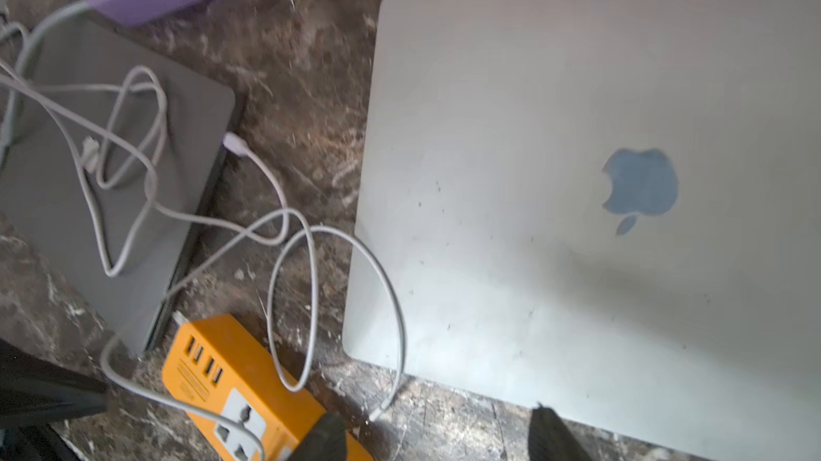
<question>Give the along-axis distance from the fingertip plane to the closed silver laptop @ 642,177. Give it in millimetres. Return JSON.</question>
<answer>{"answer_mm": 92}</answer>
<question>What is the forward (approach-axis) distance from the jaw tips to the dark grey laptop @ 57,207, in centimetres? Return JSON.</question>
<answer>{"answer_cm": 24.6}</answer>
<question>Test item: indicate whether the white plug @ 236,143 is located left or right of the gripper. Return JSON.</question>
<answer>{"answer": "left"}</answer>
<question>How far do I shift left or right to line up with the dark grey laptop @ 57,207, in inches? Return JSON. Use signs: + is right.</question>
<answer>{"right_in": -14.5}</answer>
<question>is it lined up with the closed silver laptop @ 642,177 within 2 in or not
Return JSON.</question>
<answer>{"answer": false}</answer>
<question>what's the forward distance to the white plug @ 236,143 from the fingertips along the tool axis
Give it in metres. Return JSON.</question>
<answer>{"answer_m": 0.197}</answer>
